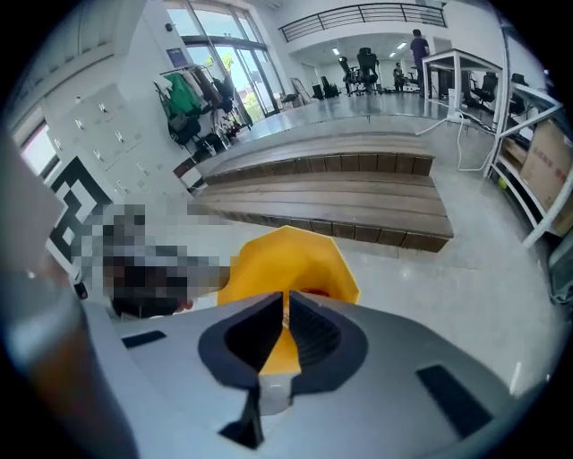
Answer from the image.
Question: Which sits in front relative to the camera, point <368, 113> or point <187, 164>?
Answer: point <368, 113>

Question: Give me the depth of point <282, 255>.
Answer: roughly 12.2 in

Question: Order point <312, 173> and point <204, 120> by distance to the camera: which is closest?
Answer: point <312, 173>

